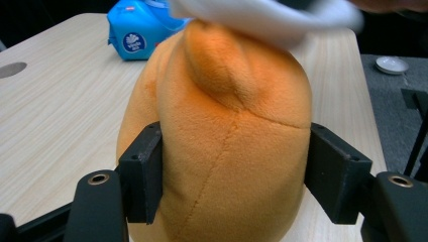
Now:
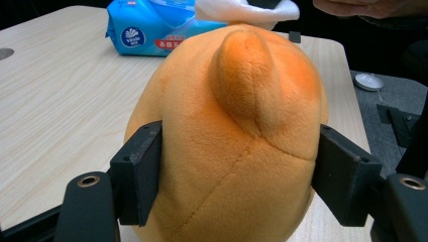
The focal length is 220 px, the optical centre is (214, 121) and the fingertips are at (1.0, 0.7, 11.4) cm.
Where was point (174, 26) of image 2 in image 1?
[172, 28]
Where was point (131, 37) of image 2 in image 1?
[132, 43]
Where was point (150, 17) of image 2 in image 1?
[149, 21]
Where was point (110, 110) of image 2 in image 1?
[114, 118]
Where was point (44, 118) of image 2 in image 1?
[53, 129]
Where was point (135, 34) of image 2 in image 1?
[136, 39]
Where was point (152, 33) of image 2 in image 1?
[152, 37]
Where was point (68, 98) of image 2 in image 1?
[74, 108]
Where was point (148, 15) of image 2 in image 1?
[147, 19]
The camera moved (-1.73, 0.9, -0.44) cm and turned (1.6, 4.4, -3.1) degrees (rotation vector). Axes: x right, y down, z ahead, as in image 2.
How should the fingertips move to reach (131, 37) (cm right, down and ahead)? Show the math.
In image 1: (132, 43)
Lens distortion: small
Corrected for the turn = (132, 43) rotated by (-1.6, -4.4, 3.1) degrees = (117, 43)
Parallax in x = 117 - 131 = -14 px
Pixels from centre = 117 - 214 = -97 px
Depth = (focal length × move right - pixels from centre × move ahead) / parallax = (220 × (-1.73) - (-97) × (-0.44)) / (-14) = (-380.6 - 42.68) / (-14) = -423.28 / (-14) = 30.2 cm
Right of the camera = (x - centre x) × depth / focal length = (131 - 214) × 30.2 / 220 = -11.4 cm
Down from the camera = (y - centre y) × depth / focal length = (37 - 121) × 30.2 / 220 = -11.5 cm
Offset = (right, down, depth) - fingertips = (-11.4, -11.5, 30.2) - (1.0, 0.7, 11.4) = (-12.4, -12.2, 18.8) cm
Would closing now pinch that exact spot? no
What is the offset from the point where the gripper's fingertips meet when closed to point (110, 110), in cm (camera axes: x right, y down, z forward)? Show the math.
In image 1: (114, 118)
Lens distortion: small
Corrected for the turn = (114, 118) rotated by (-1.6, -4.4, 3.1) degrees = (93, 118)
Parallax in x = 93 - 110 = -17 px
Pixels from centre = 93 - 214 = -121 px
Depth = (focal length × move right - pixels from centre × move ahead) / parallax = (220 × (-1.73) - (-121) × (-0.44)) / (-17) = (-380.6 - 53.24) / (-17) = -433.84 / (-17) = 25.5 cm
Right of the camera = (x - centre x) × depth / focal length = (110 - 214) × 25.5 / 220 = -12.1 cm
Down from the camera = (y - centre y) × depth / focal length = (110 - 121) × 25.5 / 220 = -1.3 cm
Offset = (right, down, depth) - fingertips = (-12.1, -1.3, 25.5) - (1.0, 0.7, 11.4) = (-13.1, -2.0, 14.1) cm
Would closing now pinch that exact spot? no
